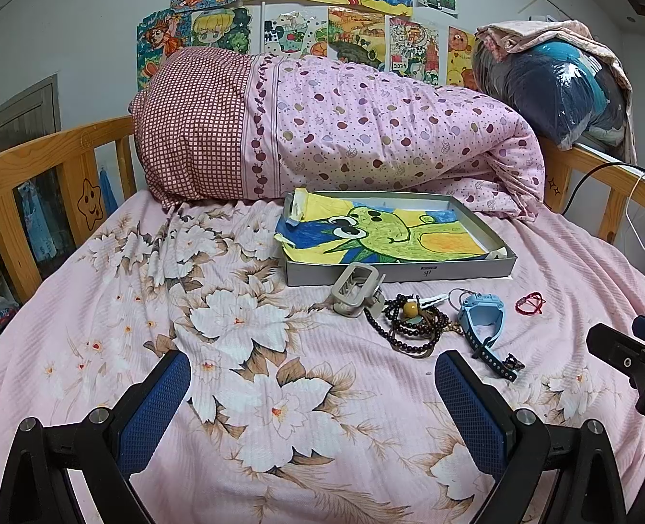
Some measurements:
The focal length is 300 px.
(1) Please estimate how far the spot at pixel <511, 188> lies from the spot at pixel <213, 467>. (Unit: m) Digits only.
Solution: 0.729
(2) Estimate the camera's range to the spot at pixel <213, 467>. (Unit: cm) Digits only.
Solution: 15.9
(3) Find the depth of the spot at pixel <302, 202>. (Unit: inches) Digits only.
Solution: 20.8
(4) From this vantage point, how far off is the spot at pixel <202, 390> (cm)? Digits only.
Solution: 22.1
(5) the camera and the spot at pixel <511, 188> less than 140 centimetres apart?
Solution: Yes
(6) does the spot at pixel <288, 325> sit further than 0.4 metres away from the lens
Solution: No
